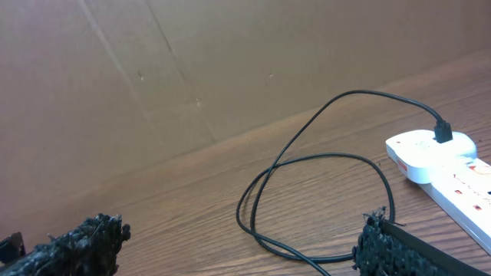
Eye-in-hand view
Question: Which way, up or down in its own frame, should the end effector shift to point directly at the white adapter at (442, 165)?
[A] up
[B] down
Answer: [B]

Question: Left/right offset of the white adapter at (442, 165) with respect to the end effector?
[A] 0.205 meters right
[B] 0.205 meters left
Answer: [A]

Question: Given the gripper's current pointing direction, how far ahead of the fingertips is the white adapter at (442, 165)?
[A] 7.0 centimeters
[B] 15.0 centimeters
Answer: [B]

